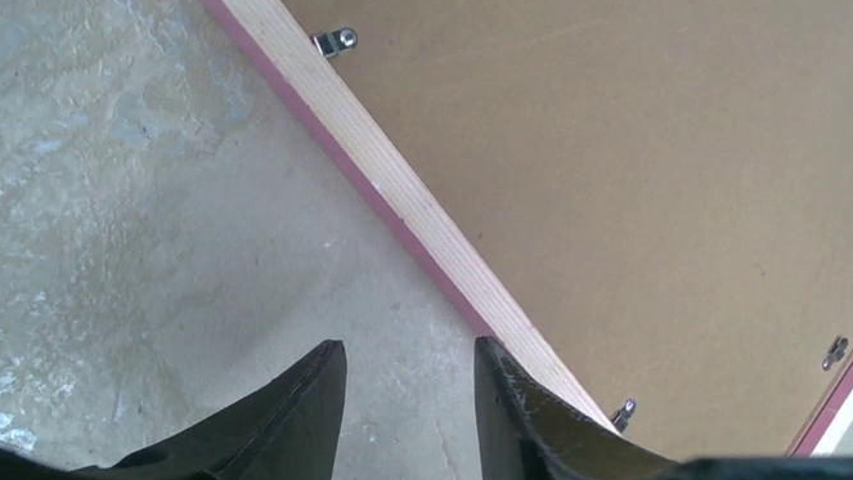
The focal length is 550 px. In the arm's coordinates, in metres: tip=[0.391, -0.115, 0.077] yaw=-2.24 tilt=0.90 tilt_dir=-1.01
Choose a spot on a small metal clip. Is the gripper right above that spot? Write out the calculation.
Small metal clip: at (333, 41)
Where the gripper would land: (352, 322)
Offset right in the image ~ -0.011 m
Offset up in the image ~ 0.099 m
Image right, in the arm's axes = (cos(yaw), sin(yaw)) = (cos(-2.24), sin(-2.24)) = (-0.620, -0.784)
Image up, in the arm's axes = (-sin(yaw), cos(yaw)) = (0.784, -0.620)
Move = offset right * image right + offset up * image up = -0.011 * (-0.620, -0.784) + 0.099 * (0.784, -0.620) = (0.084, -0.053) m
Goal = tip + move = (0.391, -0.115) + (0.084, -0.053) = (0.475, -0.168) m
Distance to move = sqrt(0.084**2 + (-0.053)**2) = 0.099 m
Lined up (within 0.02 m)? 0.099 >= 0.02, so no
